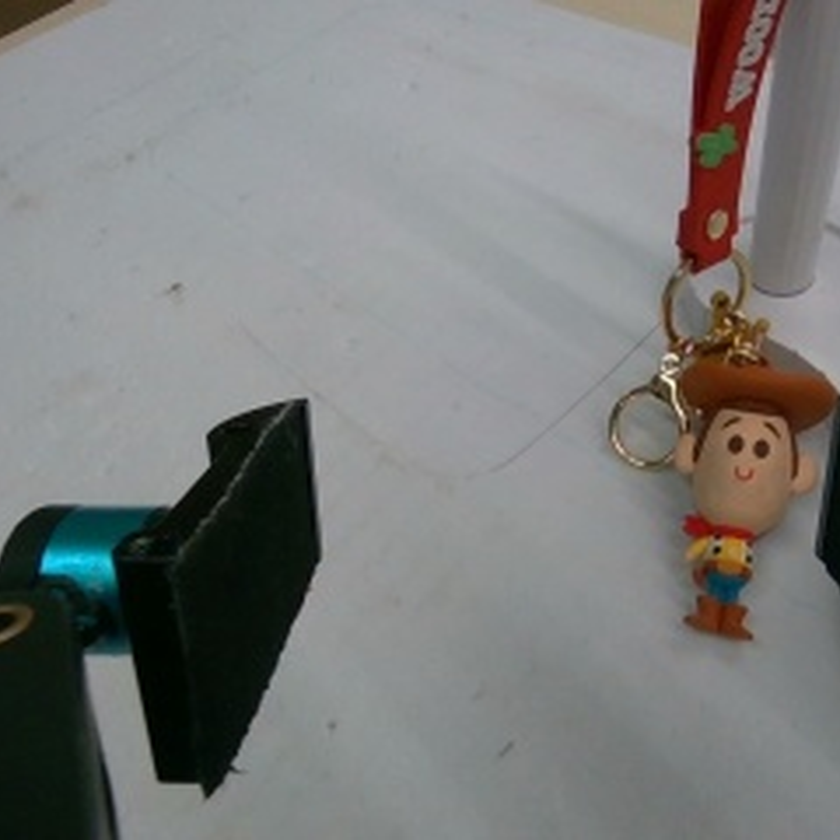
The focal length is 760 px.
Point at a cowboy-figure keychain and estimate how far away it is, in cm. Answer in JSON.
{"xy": [743, 404], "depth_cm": 19.6}
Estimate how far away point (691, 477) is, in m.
0.21
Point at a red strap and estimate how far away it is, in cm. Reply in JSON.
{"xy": [719, 96], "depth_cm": 16.8}
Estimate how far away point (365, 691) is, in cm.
19.2
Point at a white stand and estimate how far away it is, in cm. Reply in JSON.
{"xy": [820, 36], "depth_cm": 16.9}
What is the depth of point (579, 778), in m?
0.17
